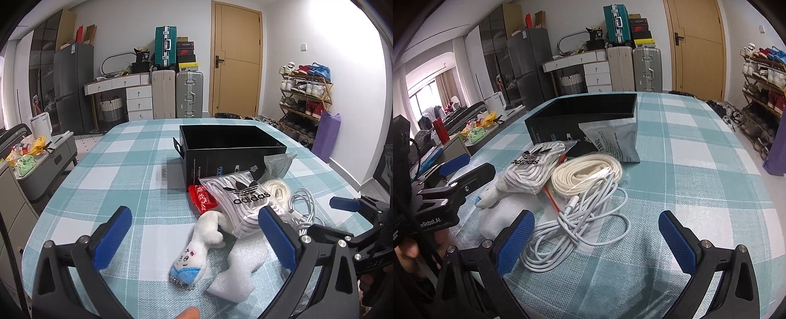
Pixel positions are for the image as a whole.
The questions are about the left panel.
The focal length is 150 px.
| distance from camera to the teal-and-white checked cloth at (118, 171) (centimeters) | 27.8 |
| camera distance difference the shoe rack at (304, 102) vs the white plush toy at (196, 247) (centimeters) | 113.8 |
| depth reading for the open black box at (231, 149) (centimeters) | 21.1 |
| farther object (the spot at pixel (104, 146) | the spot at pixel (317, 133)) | spot at pixel (317, 133) |
